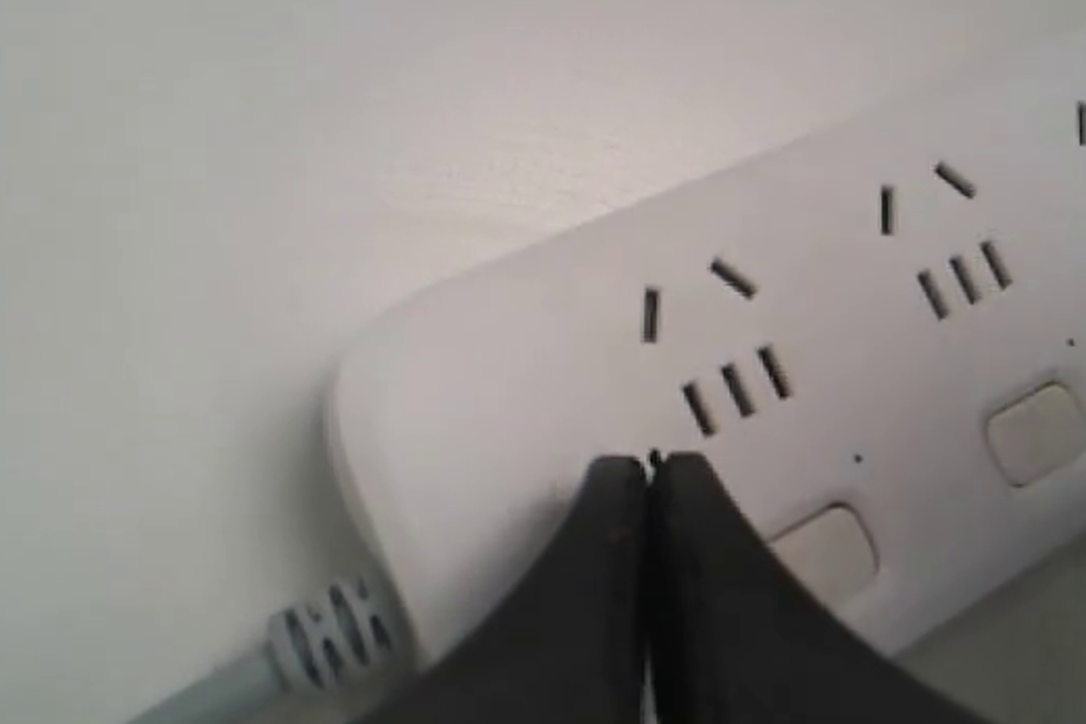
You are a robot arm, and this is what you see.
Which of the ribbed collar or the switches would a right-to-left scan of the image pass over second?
The ribbed collar.

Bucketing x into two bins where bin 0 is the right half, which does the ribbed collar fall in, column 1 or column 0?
Column 1.

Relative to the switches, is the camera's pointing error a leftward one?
Yes.

